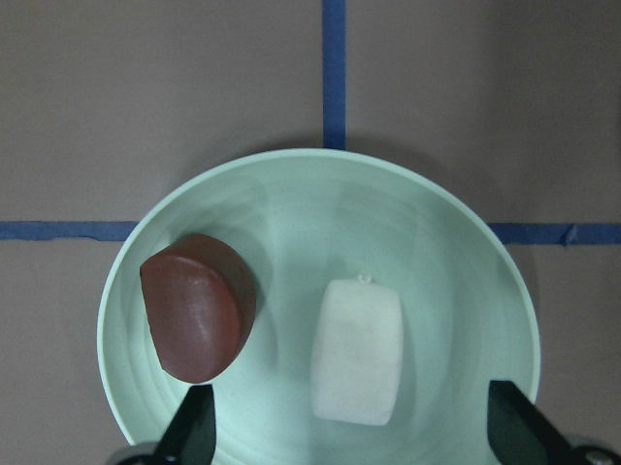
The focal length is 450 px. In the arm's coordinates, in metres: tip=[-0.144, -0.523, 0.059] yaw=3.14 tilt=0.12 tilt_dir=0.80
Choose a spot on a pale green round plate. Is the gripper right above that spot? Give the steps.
Pale green round plate: pixel (313, 217)
Where the gripper would land: (349, 355)
Gap right in the picture ≈ -0.016 m
Gap up in the picture ≈ 0.056 m
Picture right, in the arm's axes = (cos(yaw), sin(yaw)) = (cos(3.14), sin(3.14)) = (-1.000, 0.002)
Picture up, in the arm's axes = (-sin(yaw), cos(yaw)) = (-0.002, -1.000)
Move = gap right * picture right + gap up * picture up = -0.016 * (-1.000, 0.002) + 0.056 * (-0.002, -1.000) = (0.016, -0.056) m
New position = tip + move = (-0.144, -0.523) + (0.016, -0.056) = (-0.128, -0.579) m
Distance to move = sqrt(0.016^2 + (-0.056)^2) = 0.058 m
Lined up (within 0.02 m)? 0.058 >= 0.02, so no
